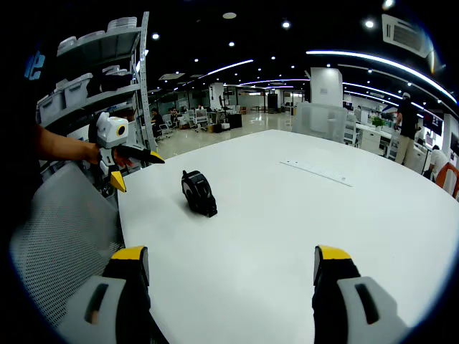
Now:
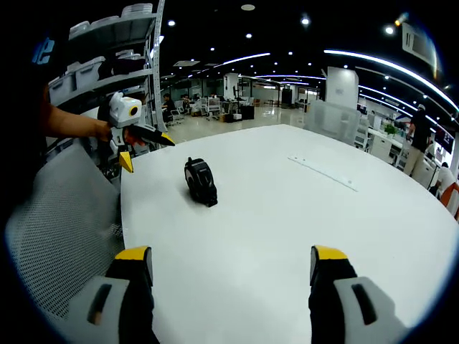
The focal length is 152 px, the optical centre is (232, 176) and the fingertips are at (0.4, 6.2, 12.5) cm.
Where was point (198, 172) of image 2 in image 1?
[196, 184]
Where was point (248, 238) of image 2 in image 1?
[250, 243]
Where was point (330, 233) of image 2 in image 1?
[331, 231]
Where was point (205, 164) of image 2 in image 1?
[202, 176]
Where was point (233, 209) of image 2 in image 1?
[232, 217]
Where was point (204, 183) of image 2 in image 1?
[203, 194]
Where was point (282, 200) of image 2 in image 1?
[280, 203]
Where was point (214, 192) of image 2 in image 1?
[213, 202]
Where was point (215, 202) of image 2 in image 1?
[215, 212]
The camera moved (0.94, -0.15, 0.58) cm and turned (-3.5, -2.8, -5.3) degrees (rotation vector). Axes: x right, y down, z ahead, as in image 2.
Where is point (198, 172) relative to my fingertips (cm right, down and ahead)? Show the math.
In image 1: (196, 184)
Lens distortion: small
Without the rotation = (196, 184) rotated by (3.5, 2.8, 5.3) degrees = (204, 172)
Disparity in x = 204 − 198 = 6 px, too small to triangulate
Estimated depth ≈ 31.5 cm
Right of the camera ≈ -7.3 cm
Down from the camera ≈ -1.0 cm
From the fingertips = (right, down, depth) − fingertips = (-7.3, -1.0, 31.5) − (0.4, 6.2, 12.5) = (-7.7, -7.2, 19.0) cm
If I closed now, would that point be between the fingertips? no
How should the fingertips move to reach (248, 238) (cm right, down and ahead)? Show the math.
In image 1: (250, 243)
Lens distortion: small
Without the rotation = (250, 243) rotated by (3.5, 2.8, 5.3) degrees = (251, 234)
Disparity in y = 234 − 238 = -4 px, too small to triangulate
Estimated depth ≈ 25.8 cm
Right of the camera ≈ 2.8 cm
Down from the camera ≈ 11.1 cm
From the fingertips = (right, down, depth) − fingertips = (2.8, 11.1, 25.8) − (0.4, 6.2, 12.5) = (2.4, 4.9, 13.3) cm
If I closed now, would that point be between the fingertips? no
